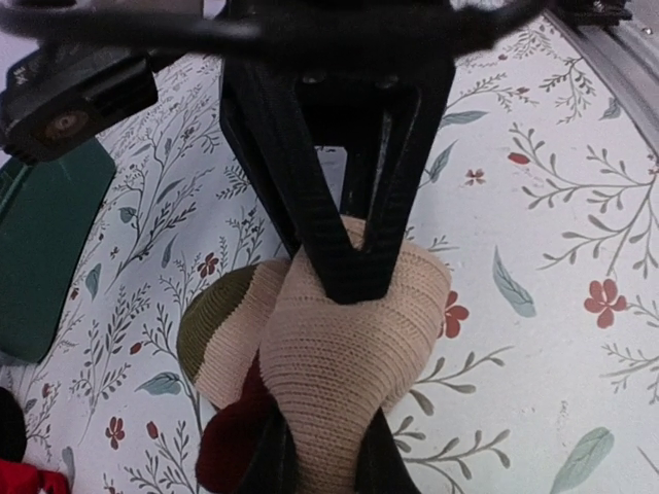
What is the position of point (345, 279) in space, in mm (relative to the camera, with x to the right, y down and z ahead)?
(5, 10, 93)

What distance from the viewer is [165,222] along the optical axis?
220 millimetres

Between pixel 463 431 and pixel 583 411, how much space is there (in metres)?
0.042

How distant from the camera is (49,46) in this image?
6.6 centimetres

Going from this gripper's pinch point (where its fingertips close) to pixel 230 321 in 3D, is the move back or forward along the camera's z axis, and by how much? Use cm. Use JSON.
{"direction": "forward", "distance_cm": 4.2}

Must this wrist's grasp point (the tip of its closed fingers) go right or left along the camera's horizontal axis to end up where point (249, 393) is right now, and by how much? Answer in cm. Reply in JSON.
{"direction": "left", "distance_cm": 2.2}

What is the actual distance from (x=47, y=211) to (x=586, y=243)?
337mm

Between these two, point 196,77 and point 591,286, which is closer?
point 591,286

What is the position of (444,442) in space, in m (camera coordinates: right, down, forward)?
(0.038, 0.065, 0.097)

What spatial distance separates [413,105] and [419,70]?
11 millimetres

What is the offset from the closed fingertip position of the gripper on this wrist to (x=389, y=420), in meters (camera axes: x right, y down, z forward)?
(0.021, 0.009, 0.014)

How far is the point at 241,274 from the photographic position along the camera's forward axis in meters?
0.151

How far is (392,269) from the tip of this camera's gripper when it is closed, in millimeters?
48

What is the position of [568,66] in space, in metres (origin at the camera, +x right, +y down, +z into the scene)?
(0.159, -0.115, 0.173)

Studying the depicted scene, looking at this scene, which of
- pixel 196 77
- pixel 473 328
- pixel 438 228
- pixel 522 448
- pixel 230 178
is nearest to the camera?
pixel 522 448

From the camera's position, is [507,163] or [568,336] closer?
[568,336]

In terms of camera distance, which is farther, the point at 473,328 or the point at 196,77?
the point at 196,77

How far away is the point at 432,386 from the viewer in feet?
0.359

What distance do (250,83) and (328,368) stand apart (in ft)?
0.235

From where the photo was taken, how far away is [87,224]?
0.257m

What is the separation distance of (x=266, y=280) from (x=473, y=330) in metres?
0.082

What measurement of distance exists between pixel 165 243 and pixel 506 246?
19.1cm

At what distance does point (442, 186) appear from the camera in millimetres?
156

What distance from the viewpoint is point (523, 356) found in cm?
10.3

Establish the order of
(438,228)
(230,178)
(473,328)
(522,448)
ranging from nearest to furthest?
(522,448), (473,328), (438,228), (230,178)

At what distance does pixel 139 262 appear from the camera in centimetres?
20.7

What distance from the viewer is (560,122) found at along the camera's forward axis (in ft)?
0.495
